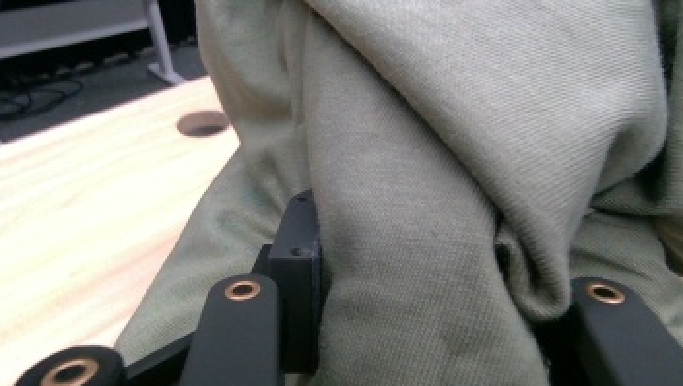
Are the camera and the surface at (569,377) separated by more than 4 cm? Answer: Yes
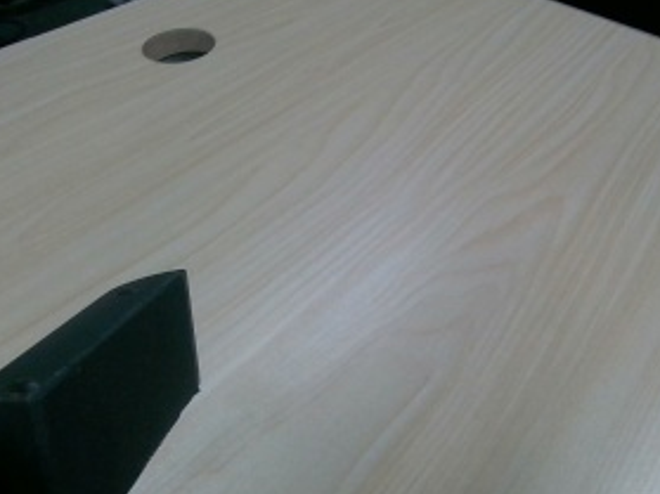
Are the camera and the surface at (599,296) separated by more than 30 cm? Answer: No
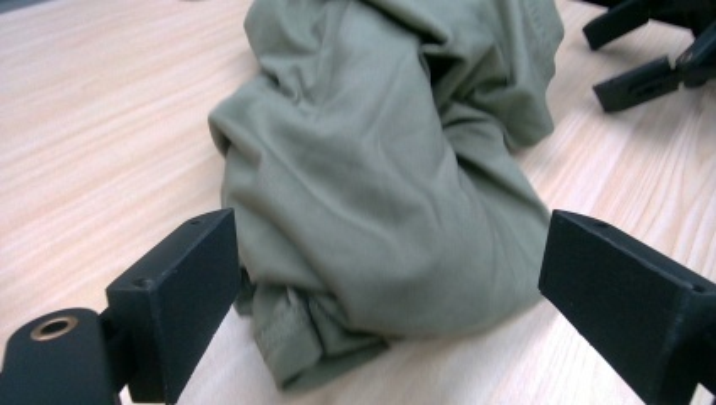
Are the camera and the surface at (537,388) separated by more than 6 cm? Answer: Yes
